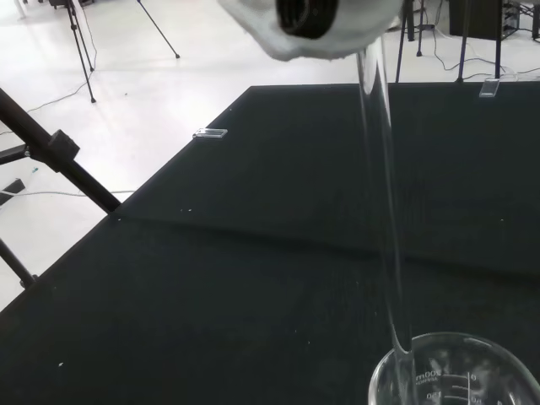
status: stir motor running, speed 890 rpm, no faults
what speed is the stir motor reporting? The stir motor is reporting 890 rpm.
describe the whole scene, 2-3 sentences A black table fills most of the view, with a clear glass beaker at the lower right and a glass rod reaching down into it from the white gripper at the top. Two small clear pieces sit at the table's edges. Behind it is a pale floor with black stand legs and loose cables.
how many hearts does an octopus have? Three hearts
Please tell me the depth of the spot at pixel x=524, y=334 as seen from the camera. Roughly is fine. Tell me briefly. I'd estimate 0.3m.
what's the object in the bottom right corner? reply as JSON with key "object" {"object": "glass beaker"}
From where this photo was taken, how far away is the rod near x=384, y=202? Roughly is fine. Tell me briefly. Around 0.5m.
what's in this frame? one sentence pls A clear glass rod hangs down from the gripper into a graduated glass beaker on a black tabletop.
